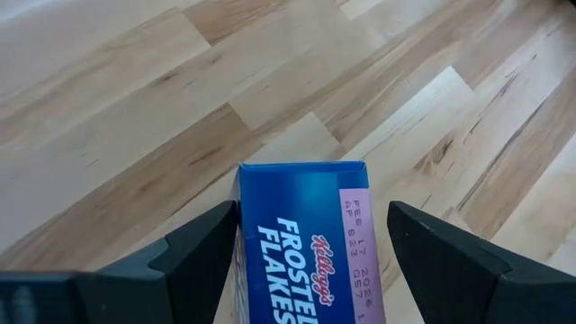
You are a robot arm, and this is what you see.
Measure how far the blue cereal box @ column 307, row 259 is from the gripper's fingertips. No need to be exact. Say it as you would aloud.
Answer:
three centimetres
